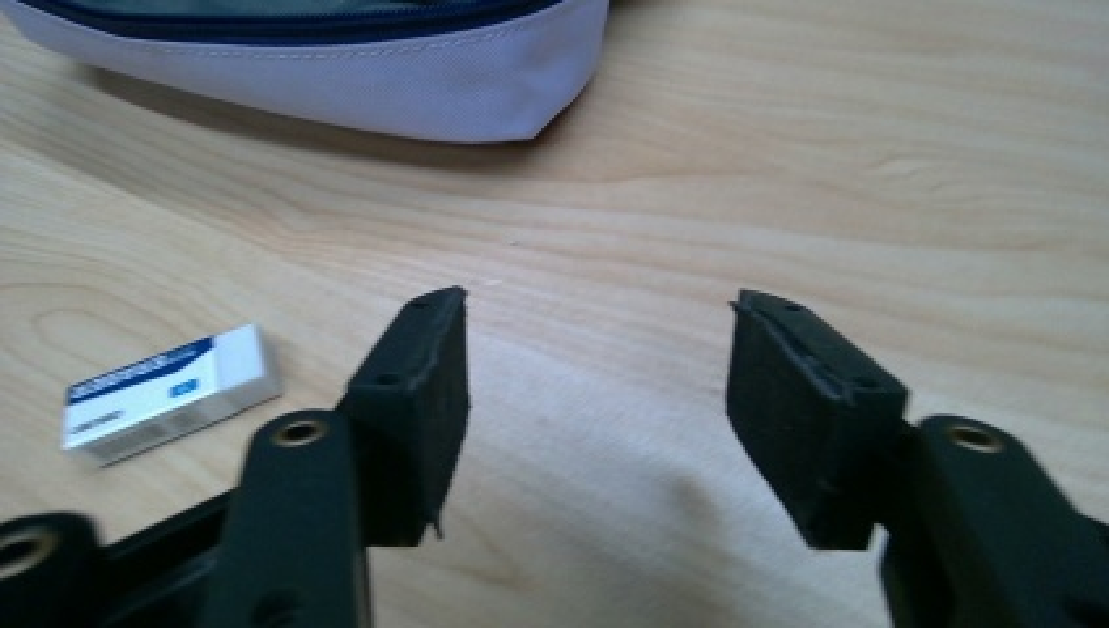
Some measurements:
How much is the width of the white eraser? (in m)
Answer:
0.020 meters
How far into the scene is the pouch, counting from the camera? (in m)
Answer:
0.151 meters
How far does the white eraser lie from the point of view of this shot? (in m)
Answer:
0.128 meters
